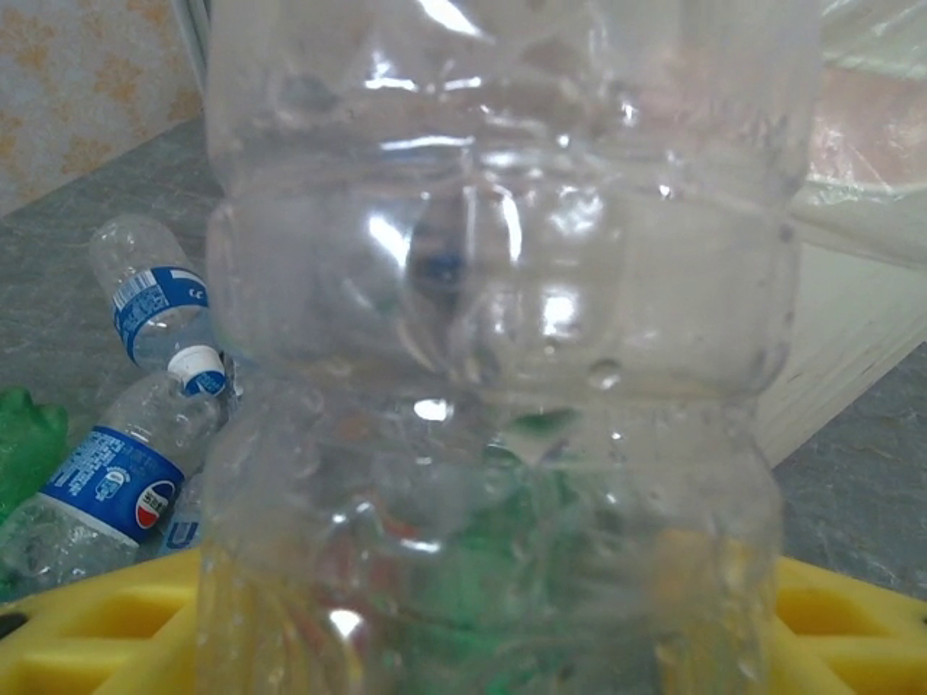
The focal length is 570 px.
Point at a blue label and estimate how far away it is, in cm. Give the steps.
Position in the image: (113, 478)
Edges: (70, 456), (165, 508)
Apparent size = √((165 − 70)² + (508 − 456)²) = 108 px
Physical size ≈ 5.5 cm
Distance = focal length × physical size ÷ apparent size = 570 × 5.5 ÷ 108 = 29.0 cm
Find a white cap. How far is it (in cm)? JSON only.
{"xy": [197, 362], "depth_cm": 35.1}
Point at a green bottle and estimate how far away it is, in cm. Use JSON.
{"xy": [34, 430], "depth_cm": 31.2}
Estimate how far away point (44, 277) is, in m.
0.458
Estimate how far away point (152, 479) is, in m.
0.302
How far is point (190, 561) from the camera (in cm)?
7.8
